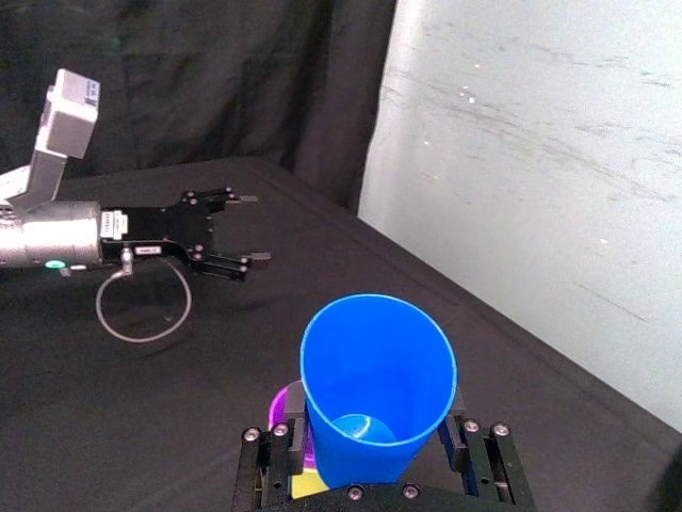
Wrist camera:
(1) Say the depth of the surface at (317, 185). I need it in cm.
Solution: 99.5cm
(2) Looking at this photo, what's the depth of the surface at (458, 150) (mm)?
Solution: 842mm
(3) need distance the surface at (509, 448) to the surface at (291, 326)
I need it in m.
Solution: 0.355m
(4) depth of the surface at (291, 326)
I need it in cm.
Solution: 48.1cm
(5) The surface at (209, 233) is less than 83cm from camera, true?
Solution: Yes
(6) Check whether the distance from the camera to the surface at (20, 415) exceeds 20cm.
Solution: Yes
